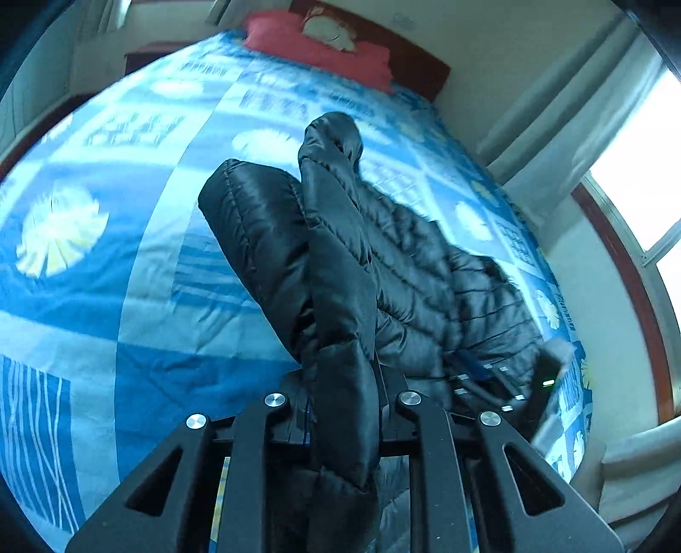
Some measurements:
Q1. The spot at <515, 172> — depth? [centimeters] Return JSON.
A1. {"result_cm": 81.5}

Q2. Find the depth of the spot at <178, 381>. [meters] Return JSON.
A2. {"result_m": 0.162}

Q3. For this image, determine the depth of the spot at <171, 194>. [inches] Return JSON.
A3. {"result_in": 9.4}

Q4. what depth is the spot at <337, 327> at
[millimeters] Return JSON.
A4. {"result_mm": 97}

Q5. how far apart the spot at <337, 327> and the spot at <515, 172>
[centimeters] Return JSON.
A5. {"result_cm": 110.0}

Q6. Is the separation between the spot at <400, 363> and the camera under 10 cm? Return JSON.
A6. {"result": false}

